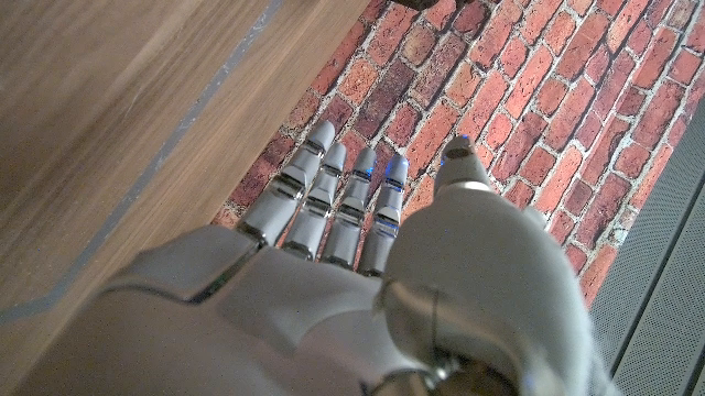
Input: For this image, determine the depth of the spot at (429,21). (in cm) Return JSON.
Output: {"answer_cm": 57.9}
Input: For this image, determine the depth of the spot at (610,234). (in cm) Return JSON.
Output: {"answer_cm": 64.1}
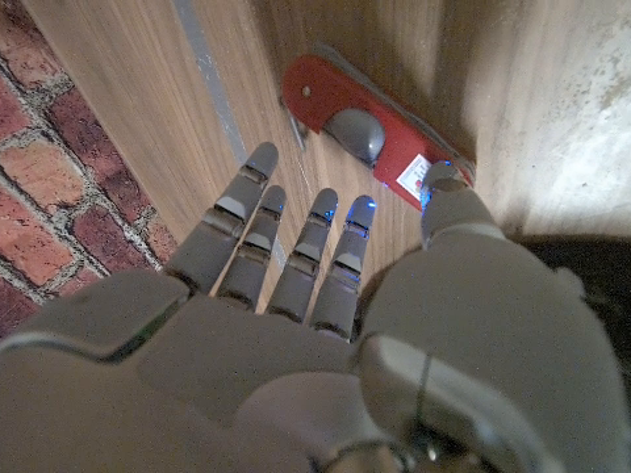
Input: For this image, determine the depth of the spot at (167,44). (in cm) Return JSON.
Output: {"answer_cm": 22.3}
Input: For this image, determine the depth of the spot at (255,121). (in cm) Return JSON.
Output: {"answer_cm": 22.4}
